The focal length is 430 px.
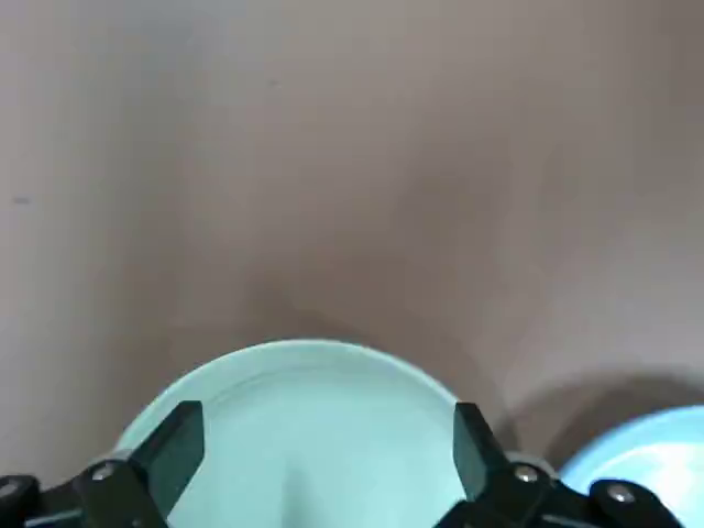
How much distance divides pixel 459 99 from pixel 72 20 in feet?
0.66

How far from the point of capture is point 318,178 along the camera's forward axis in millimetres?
222

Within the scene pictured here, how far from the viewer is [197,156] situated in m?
0.22

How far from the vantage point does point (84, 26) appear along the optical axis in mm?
212

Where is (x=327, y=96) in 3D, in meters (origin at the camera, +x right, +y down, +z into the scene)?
(-0.014, -0.090, 0.220)

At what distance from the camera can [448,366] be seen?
0.754 ft

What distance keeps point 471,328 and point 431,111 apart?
117 millimetres

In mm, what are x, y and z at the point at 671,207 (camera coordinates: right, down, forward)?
(174, -34, 232)

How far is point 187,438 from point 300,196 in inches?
5.20

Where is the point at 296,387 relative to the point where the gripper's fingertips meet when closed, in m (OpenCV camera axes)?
(-0.020, 0.007, 0.054)

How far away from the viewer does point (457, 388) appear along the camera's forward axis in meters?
0.23

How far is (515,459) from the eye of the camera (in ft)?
0.34

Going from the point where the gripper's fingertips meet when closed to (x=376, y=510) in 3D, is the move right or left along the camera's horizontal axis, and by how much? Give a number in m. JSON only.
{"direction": "right", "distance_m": 0.020}

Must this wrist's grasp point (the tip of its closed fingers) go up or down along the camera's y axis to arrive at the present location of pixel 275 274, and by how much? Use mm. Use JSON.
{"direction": "up", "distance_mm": 48}

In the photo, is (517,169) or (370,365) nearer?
(370,365)

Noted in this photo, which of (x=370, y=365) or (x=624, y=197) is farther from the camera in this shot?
(x=624, y=197)

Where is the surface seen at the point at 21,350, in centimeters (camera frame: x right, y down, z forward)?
(-17.0, 4.1, 21.6)

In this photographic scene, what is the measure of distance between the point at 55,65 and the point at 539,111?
0.25 meters

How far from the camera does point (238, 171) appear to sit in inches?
8.66

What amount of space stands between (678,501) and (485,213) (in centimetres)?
19.3

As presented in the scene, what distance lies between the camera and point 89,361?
0.715ft

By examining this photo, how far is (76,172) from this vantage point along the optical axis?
215 millimetres

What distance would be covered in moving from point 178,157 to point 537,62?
0.641ft

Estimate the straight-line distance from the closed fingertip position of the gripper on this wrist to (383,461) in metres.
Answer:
0.08
